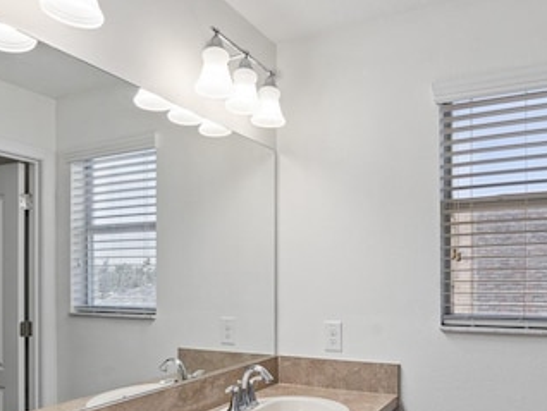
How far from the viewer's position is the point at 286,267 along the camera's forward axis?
2.29 m

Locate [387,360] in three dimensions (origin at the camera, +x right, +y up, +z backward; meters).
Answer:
(0.45, -0.61, -2.03)

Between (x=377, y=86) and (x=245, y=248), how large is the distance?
0.84m

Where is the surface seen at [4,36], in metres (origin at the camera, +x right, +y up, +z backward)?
(-0.63, 0.39, -1.35)

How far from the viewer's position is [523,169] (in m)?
1.88

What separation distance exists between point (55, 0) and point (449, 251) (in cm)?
148

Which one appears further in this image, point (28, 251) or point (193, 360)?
point (193, 360)

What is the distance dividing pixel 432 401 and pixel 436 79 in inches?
48.2

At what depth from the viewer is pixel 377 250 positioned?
209 cm

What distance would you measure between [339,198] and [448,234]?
0.46 meters

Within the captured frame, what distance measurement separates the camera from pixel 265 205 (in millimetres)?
2303

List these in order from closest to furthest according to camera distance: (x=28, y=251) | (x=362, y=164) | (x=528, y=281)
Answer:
(x=28, y=251) < (x=528, y=281) < (x=362, y=164)

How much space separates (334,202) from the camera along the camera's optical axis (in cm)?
221

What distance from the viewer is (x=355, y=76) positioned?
223 cm

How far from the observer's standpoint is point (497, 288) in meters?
1.88

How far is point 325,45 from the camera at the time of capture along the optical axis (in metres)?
2.31

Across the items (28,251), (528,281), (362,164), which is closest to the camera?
(28,251)

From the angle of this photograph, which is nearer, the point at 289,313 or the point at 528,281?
the point at 528,281

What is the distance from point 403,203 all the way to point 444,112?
38cm

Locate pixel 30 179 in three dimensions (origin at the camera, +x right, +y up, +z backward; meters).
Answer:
(-0.63, 0.06, -1.45)

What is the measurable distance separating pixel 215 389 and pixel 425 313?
33.0 inches

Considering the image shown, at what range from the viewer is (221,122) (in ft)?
6.84

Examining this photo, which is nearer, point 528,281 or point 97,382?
point 97,382
